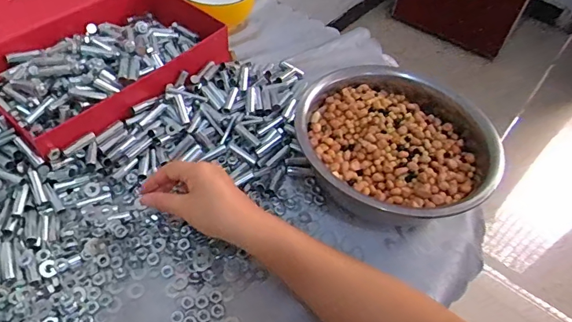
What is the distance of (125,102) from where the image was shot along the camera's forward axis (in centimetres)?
53.0

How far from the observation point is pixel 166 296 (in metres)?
0.442

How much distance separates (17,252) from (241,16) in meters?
0.481

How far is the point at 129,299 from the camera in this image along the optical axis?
43.8cm

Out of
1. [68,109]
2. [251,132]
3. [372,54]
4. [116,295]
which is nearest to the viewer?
[116,295]

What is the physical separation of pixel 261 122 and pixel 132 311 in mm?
273

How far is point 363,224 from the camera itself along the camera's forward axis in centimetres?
51.7

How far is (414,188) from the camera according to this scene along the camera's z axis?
1.622ft

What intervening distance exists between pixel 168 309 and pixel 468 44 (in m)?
2.181

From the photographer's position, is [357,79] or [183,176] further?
[357,79]

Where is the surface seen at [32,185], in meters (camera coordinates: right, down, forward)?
(-0.279, 0.027, 0.478)

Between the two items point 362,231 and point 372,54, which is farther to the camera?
point 372,54

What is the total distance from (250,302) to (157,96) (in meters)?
0.282

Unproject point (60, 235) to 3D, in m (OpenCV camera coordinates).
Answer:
(-0.240, 0.079, 0.463)

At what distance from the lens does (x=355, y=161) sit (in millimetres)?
515

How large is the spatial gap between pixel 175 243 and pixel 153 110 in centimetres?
18.0

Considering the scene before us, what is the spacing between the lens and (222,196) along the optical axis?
433mm

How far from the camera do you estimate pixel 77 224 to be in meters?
0.476

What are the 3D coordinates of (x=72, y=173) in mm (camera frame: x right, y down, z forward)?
(-246, 15, 501)

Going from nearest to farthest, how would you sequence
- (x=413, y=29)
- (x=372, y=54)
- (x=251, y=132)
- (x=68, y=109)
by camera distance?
1. (x=68, y=109)
2. (x=251, y=132)
3. (x=372, y=54)
4. (x=413, y=29)

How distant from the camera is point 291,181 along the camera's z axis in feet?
1.803

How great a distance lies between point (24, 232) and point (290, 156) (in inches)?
12.26
